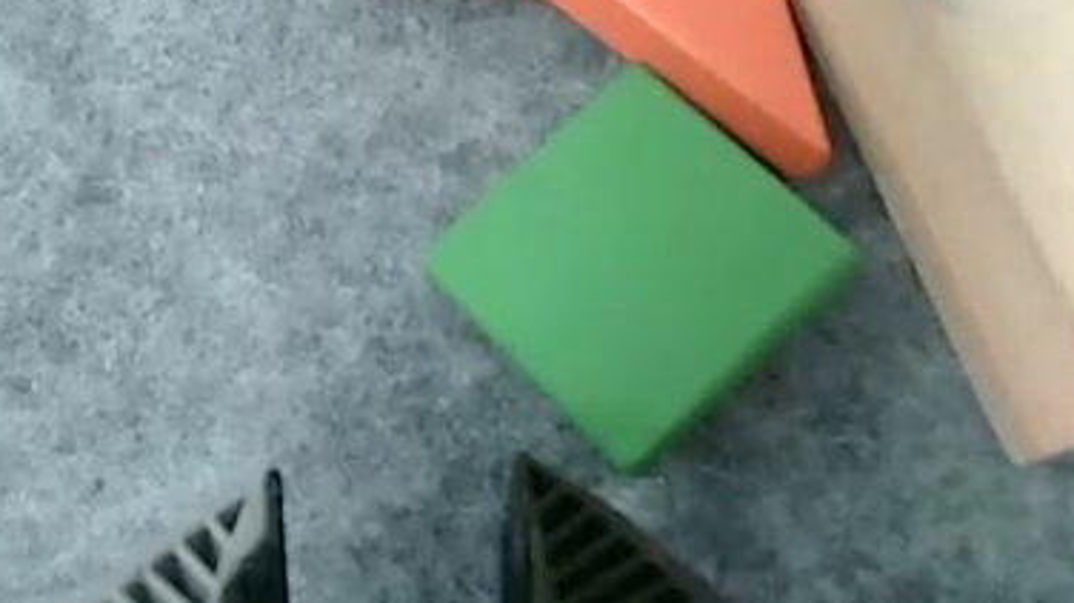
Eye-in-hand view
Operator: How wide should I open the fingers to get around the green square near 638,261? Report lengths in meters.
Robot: Just about 0.033 meters.
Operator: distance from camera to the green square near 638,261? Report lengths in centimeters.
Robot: That's 13.5 centimeters.
